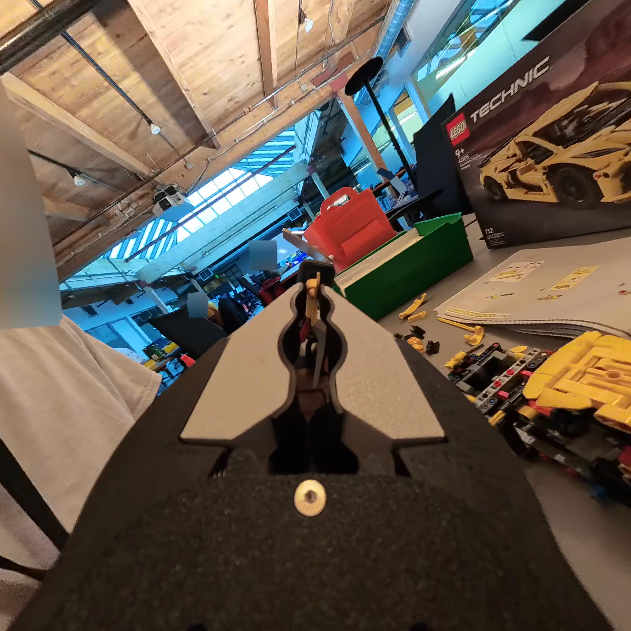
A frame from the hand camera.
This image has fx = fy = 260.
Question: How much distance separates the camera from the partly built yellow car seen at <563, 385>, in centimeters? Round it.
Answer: approximately 16 cm

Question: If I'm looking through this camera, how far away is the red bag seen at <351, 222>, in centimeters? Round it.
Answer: approximately 107 cm

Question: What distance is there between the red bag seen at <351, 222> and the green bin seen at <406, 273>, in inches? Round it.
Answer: approximately 24 in

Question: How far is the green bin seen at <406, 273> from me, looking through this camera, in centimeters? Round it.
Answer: approximately 54 cm

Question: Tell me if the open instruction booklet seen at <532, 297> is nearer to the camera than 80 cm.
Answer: yes

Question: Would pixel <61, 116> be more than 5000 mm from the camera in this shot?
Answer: no

